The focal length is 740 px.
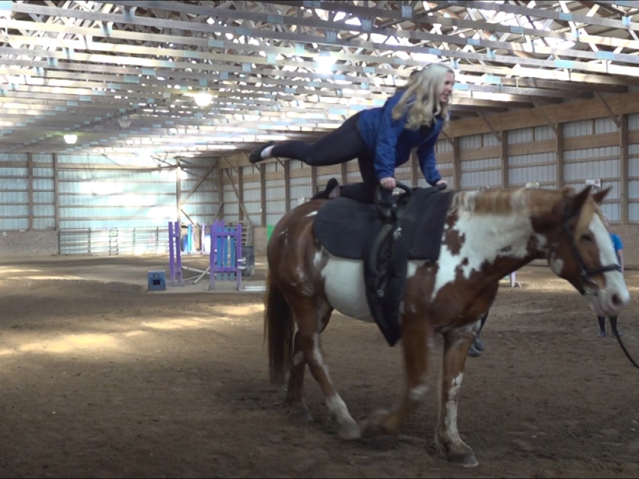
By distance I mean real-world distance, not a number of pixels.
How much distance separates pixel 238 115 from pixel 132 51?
10968 mm

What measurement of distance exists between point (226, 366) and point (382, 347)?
182 centimetres

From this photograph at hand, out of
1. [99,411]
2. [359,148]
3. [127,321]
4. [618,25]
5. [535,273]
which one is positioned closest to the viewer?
[359,148]

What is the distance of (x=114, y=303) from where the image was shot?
1327 cm

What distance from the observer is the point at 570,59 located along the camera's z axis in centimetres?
1839

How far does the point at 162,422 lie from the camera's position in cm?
473

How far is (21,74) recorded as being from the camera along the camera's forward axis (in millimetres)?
16842

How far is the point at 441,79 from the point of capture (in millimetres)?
3952

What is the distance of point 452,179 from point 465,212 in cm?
2217

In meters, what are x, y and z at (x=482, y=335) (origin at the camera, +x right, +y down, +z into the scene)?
(1.94, 1.14, 8.79)

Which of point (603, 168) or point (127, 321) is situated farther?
point (603, 168)

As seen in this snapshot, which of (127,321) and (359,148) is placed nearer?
(359,148)

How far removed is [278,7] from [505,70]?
18.0ft

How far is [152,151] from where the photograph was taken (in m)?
35.9

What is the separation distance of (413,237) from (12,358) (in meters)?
5.23

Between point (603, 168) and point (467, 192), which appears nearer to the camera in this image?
point (467, 192)

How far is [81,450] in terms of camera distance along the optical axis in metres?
4.09

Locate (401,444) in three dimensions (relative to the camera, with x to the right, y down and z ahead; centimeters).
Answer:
(46, 115, 416)

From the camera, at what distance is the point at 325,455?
397cm

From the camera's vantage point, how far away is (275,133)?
1160 inches

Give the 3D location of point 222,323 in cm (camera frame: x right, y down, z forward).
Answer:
(-135, 118, 1054)

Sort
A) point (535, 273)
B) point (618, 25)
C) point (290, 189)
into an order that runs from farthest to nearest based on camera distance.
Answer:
1. point (290, 189)
2. point (535, 273)
3. point (618, 25)

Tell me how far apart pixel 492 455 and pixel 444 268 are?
1.06 m
